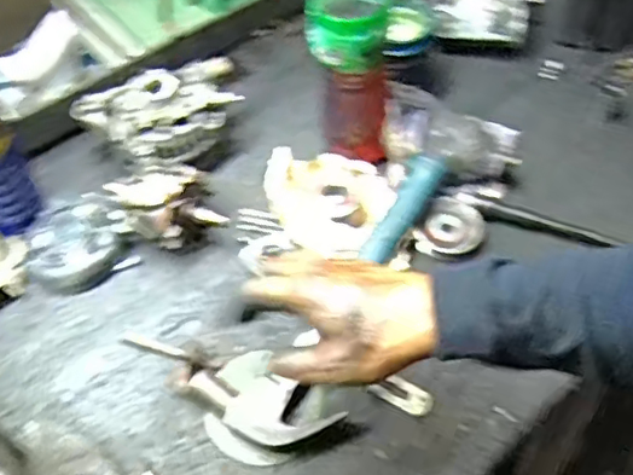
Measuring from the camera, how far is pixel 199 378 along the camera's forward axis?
24.66 inches

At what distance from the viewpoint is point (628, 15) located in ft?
2.796

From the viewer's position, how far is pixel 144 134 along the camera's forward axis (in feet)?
2.381

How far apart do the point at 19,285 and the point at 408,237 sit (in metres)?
0.390

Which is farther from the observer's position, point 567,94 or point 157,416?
point 567,94

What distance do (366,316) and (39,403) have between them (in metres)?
0.349

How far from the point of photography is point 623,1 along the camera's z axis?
84.1 cm

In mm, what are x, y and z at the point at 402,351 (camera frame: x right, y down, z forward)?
(55, 72, 456)

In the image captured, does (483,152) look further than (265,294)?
Yes

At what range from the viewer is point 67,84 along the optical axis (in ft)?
4.624

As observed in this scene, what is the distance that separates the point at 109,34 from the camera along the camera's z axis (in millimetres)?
1062

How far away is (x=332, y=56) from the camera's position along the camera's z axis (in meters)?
0.667

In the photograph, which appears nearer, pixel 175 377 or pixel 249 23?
pixel 175 377

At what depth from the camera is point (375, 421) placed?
2.083 feet

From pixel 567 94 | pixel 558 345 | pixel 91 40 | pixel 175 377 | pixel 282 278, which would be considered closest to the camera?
pixel 558 345

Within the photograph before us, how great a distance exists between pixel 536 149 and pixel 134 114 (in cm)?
44.7

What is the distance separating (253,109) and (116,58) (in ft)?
1.230

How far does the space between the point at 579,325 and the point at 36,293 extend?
512 millimetres

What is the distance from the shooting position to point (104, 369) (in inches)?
26.11

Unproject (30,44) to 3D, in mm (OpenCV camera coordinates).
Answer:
(-632, -428, 1532)

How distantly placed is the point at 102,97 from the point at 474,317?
1.590ft

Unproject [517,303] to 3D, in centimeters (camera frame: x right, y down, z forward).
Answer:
(12.4, 4.1, 44.2)

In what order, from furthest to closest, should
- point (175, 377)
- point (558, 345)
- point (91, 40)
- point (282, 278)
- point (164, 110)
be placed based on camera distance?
point (91, 40) > point (164, 110) > point (175, 377) > point (282, 278) > point (558, 345)
